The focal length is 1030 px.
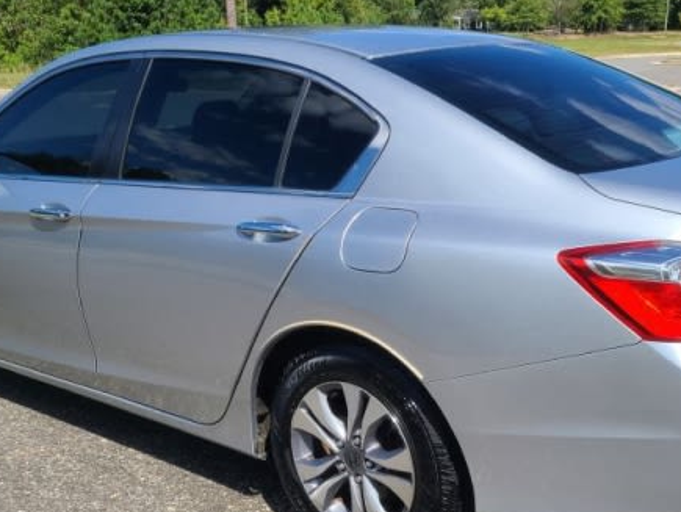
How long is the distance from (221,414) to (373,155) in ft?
3.34

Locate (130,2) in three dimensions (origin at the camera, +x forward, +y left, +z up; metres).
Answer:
(33.47, 6.58, 7.97)

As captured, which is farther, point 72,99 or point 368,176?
point 72,99

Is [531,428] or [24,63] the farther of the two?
[24,63]

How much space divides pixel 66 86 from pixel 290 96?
4.09ft

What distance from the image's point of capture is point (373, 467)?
3.00m

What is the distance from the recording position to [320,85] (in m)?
3.28

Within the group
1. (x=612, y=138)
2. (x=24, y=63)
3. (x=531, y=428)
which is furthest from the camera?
(x=24, y=63)

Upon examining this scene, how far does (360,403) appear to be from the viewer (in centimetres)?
297

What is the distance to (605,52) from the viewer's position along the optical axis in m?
47.6

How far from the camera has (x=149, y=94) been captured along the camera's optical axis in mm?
3787

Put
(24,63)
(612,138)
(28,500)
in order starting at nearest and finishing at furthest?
(612,138) → (28,500) → (24,63)

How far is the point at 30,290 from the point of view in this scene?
4065 mm

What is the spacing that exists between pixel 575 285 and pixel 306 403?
3.28 feet

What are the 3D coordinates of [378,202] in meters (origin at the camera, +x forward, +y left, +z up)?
(2.95, -0.11, 0.15)

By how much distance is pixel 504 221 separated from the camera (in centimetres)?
268

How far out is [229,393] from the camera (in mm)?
3355

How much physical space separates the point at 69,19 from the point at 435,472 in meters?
36.5

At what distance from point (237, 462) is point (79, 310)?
0.83 meters

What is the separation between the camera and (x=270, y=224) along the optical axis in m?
3.15

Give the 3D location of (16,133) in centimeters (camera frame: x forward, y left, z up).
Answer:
(434, 132, 49)

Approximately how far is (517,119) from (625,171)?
38 centimetres

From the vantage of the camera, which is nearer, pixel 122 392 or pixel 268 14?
pixel 122 392
